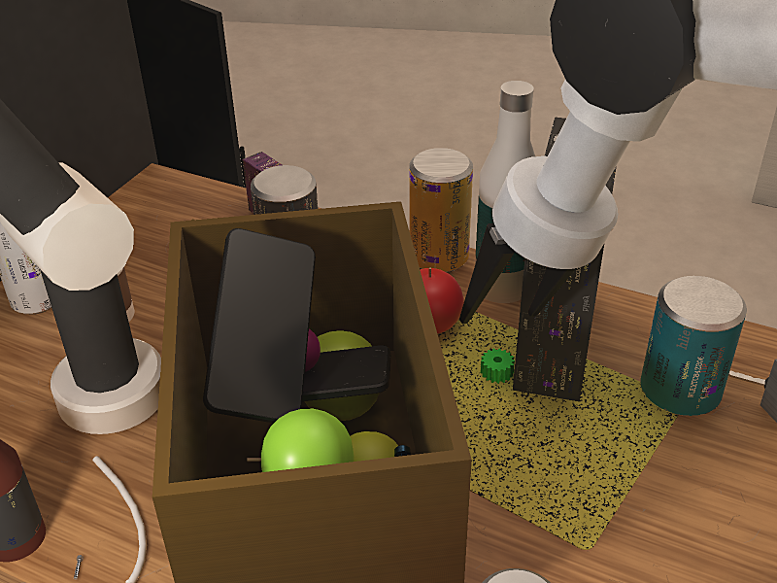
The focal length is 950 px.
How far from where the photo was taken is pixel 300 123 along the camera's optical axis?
3.118 m

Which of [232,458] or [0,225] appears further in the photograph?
[0,225]

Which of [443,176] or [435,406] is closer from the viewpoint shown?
[435,406]

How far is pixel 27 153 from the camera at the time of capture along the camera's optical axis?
2.271 ft

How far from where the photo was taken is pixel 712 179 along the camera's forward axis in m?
2.820

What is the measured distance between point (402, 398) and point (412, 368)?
0.092 meters

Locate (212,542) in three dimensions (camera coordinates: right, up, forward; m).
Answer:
(-0.115, -0.163, 0.620)

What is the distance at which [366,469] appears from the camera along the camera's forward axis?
599 millimetres

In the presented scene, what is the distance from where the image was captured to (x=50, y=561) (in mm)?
753

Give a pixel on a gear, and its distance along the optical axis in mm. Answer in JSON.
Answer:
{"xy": [497, 365], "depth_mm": 894}

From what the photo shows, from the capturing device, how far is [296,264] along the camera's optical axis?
775 mm

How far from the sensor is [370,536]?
63.9cm

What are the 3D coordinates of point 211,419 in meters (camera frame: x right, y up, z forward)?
(-0.161, -0.116, 0.864)

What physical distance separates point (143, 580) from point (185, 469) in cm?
11.9

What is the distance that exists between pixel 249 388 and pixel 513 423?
0.866 feet

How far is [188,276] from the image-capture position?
830mm

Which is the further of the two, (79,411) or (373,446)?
(79,411)

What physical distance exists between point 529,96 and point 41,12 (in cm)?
51.5
